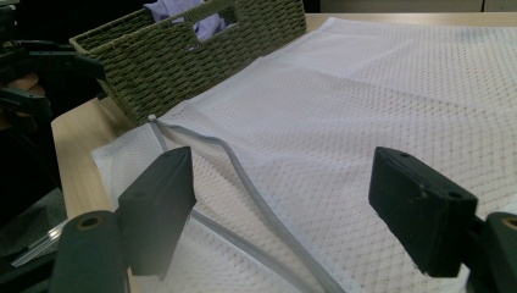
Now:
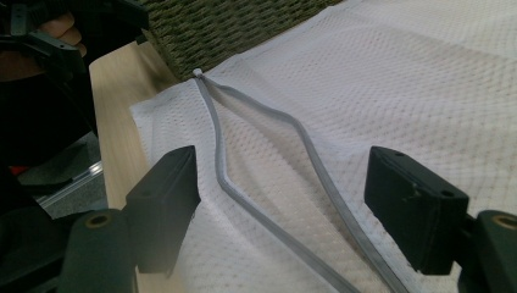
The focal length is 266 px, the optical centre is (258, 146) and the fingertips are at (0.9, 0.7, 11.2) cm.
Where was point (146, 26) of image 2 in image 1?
[103, 79]
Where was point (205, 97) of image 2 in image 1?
[158, 135]
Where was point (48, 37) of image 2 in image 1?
[18, 90]
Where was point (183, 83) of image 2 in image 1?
[139, 127]
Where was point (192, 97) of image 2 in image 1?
[146, 137]
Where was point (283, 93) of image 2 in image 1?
[222, 126]
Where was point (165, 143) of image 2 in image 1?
[123, 178]
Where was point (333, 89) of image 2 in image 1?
[261, 119]
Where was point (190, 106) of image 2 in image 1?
[145, 145]
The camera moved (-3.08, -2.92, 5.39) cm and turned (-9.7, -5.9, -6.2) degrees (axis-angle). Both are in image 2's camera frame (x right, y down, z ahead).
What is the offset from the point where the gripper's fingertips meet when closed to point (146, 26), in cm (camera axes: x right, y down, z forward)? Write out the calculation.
Same point in image 1: (103, 79)
Lens distortion: small
Corrected for the turn = (103, 79) rotated by (9.7, 5.9, 6.2) degrees = (140, 18)
Parallax in y = 18 - 26 = -8 px, too small to triangulate
Depth: about 28.8 cm
Right of the camera = (x - centre x) * depth / focal length = (146 - 258) * 28.8 / 266 = -12.1 cm
Down from the camera = (y - centre y) * depth / focal length = (26 - 146) * 28.8 / 266 = -13.0 cm
Offset = (right, down, depth) - fingertips = (-12.1, -13.0, 28.8) - (0.9, 0.7, 11.2) = (-13.0, -13.7, 17.6) cm
Between the fingers? no
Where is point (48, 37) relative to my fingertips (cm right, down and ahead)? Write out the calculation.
Same point in image 1: (18, 90)
Lens distortion: small, but the shift is too small to rely on once the turn is undone
Depth: about 23.5 cm
Right of the camera: about -18.8 cm
Down from the camera: about -9.7 cm
Offset = (right, down, depth) - fingertips = (-18.8, -9.7, 23.5) - (0.9, 0.7, 11.2) = (-19.7, -10.4, 12.3) cm
Between the fingers? no
